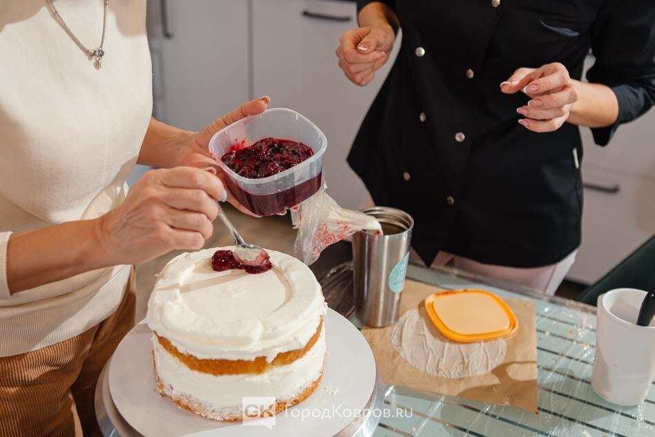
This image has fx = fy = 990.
The clear plastic container at pixel (278, 182) has a width of 11.3 centimetres.
Edge to edge, the cake at pixel (236, 335) spans 16.9 centimetres.
Measured from the camera, the metal spoon at pixel (242, 247) is 103.0 centimetres away.
The cake at pixel (236, 335) lies at roughly 92.9 centimetres from the camera.
Between the clear plastic container at pixel (278, 182) and the orange plastic lid, the one that comes first in depth is the clear plastic container.
